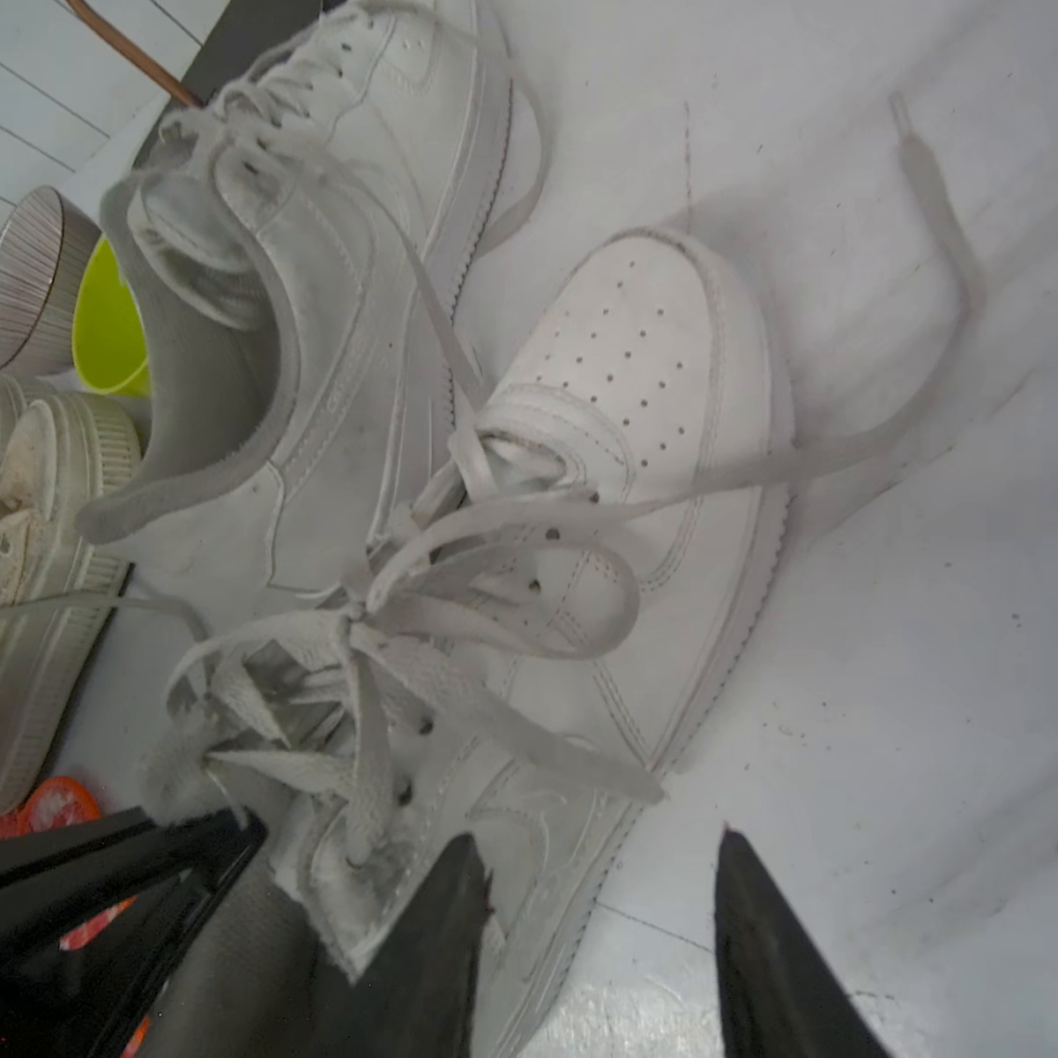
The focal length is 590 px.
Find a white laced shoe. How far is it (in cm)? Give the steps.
Pixel: (475, 629)
Endpoints: (311, 917), (733, 271)
Size in the image = √((733 - 311)² + (917 - 271)²) = 772 px
True size ≈ 19.6 cm
Depth = focal length · true size / size in the image = 590 · 19.6 / 772 = 15.0 cm
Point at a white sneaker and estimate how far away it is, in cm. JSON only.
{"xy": [299, 240], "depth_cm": 19.0}
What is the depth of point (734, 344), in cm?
17.3
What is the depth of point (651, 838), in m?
0.199
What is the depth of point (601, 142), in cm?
26.0
